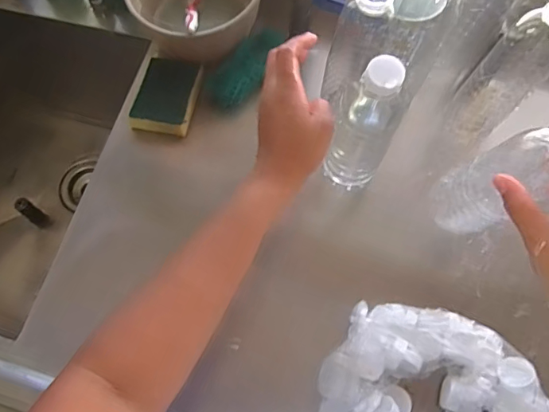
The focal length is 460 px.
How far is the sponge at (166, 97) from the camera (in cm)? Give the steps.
Endpoints: (175, 59), (155, 133)
True size ≈ 9.8 cm
Size in pixels = √((175 − 155)² + (133 − 59)²) = 77 px
Distance = focal length × true size / size in pixels = 460 × 9.8 / 77 = 58.5 cm
